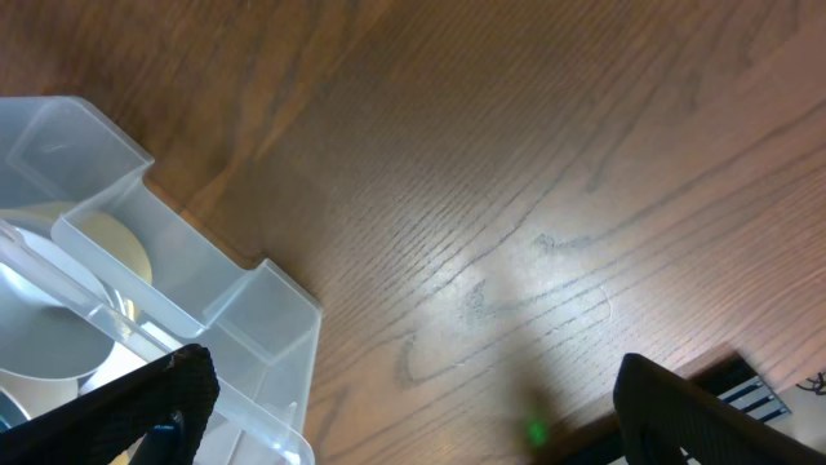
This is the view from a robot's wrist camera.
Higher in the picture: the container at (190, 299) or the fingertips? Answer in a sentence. The container at (190, 299) is higher in the picture.
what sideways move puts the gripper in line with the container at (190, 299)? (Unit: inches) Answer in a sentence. Relative to the jaws, the side-to-side position of the container at (190, 299) is 7.0 inches left.
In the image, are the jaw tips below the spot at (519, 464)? No.
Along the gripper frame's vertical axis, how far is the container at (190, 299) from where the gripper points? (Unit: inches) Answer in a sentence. The up/down move of the end effector in its own frame that lines it up with the container at (190, 299) is 4.6 inches down.
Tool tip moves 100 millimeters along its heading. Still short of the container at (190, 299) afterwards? yes
